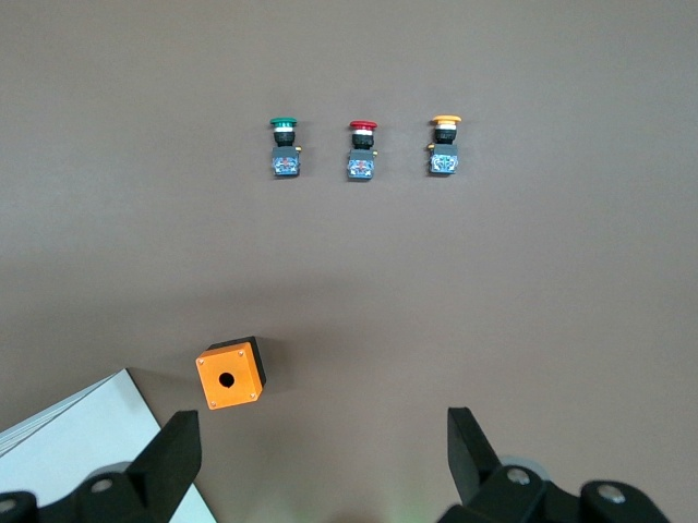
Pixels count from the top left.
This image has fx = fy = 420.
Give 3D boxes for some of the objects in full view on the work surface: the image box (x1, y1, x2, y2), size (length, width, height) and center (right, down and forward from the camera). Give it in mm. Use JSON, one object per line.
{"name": "small toy figure", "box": [428, 115, 461, 175], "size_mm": [79, 39, 29], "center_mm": [131, -163, 591]}
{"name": "small toy figure", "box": [348, 120, 377, 180], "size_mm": [78, 34, 27], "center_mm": [19, -156, 595]}
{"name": "small toy figure", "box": [269, 117, 301, 177], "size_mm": [78, 35, 27], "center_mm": [-88, -160, 596]}

